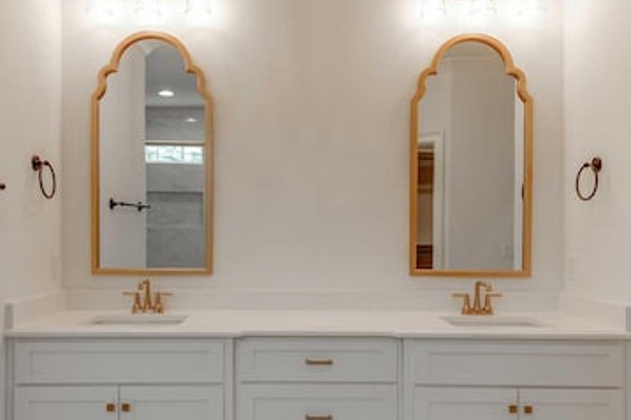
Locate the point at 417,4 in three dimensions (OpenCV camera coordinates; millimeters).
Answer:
(471, -955, 3190)

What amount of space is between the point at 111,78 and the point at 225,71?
21.0 inches

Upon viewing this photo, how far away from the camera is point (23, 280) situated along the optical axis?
2.64 m

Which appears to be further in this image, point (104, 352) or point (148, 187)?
point (148, 187)

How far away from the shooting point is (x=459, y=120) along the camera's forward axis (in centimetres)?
318

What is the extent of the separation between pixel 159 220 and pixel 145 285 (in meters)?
0.31

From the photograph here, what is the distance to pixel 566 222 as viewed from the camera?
313 cm

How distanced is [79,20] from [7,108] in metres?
0.79

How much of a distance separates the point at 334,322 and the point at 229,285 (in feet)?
1.96

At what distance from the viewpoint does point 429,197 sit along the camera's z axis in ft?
10.3

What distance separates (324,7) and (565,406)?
201cm

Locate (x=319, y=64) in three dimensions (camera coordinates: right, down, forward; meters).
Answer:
(0.01, -0.68, 3.16)

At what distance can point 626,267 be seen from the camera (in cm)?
260

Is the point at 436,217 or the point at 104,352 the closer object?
the point at 104,352

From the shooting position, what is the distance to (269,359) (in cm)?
254

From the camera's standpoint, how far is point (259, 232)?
3.13 m

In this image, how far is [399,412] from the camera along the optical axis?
2540 mm

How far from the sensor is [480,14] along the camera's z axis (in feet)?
10.5

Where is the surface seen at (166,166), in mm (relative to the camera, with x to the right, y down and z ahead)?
(-692, -201, 3080)

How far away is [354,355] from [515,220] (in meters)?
1.09
